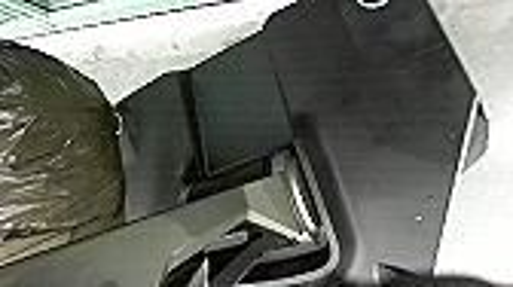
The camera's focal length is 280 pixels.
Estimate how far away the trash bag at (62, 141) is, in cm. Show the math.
Real span ≈ 19.5 cm
Edges: (62, 65), (62, 227)
Span in pixels = 227 − 65 = 162 px
Distance from the camera = focal length × real span ÷ span in pixels = 280 × 19.5 ÷ 162 = 33.7 cm
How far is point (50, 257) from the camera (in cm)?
14.2
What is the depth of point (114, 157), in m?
0.373
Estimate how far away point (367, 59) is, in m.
0.402
